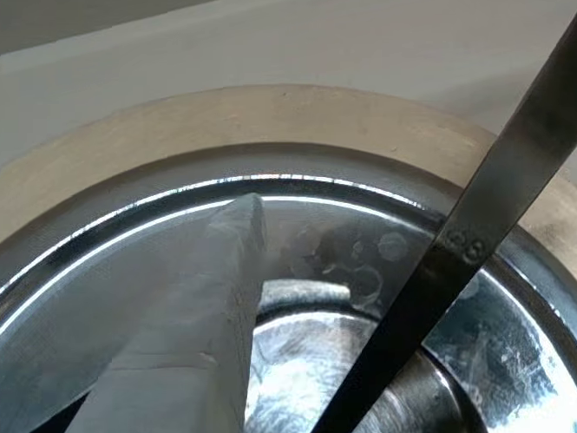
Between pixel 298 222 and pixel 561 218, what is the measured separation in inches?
3.51

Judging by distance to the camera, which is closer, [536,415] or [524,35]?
[536,415]

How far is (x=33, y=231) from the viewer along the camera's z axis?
19.3 centimetres

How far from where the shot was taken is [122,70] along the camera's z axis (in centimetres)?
21.7

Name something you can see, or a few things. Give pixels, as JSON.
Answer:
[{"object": "steel ladle handle", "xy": [529, 144]}]

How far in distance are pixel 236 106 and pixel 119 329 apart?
0.272ft

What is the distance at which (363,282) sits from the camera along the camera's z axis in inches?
7.17

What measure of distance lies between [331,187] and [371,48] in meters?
0.06

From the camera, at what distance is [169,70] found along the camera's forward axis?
0.706 feet

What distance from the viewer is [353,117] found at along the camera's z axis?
198 mm

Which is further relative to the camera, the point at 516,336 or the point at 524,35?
the point at 524,35

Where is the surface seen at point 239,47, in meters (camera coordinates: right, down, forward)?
(-0.017, -0.063, 0.216)

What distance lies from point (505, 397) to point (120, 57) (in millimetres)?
178

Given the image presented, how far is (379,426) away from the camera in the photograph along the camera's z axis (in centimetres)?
16.6

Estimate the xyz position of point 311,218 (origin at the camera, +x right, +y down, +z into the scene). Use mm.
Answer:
(9, 1, 190)

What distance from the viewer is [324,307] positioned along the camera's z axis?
183 millimetres

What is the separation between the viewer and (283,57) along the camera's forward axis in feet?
0.70
